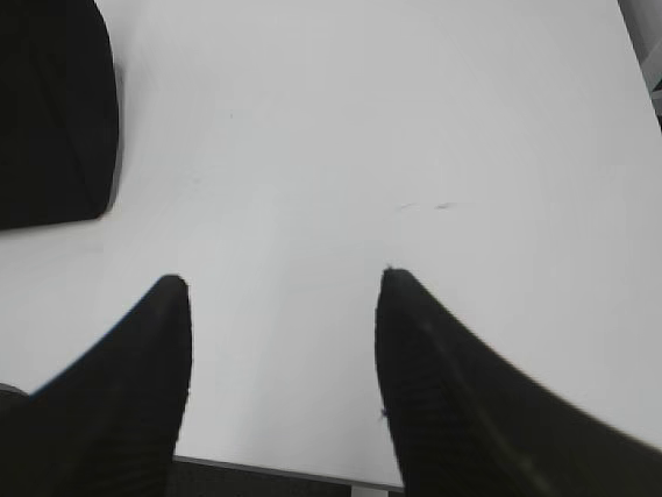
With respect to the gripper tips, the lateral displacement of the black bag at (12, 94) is 5.2 inches to the left.
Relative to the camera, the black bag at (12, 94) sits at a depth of 11.2 inches.
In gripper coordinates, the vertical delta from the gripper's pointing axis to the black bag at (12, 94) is 0.1 inches up.
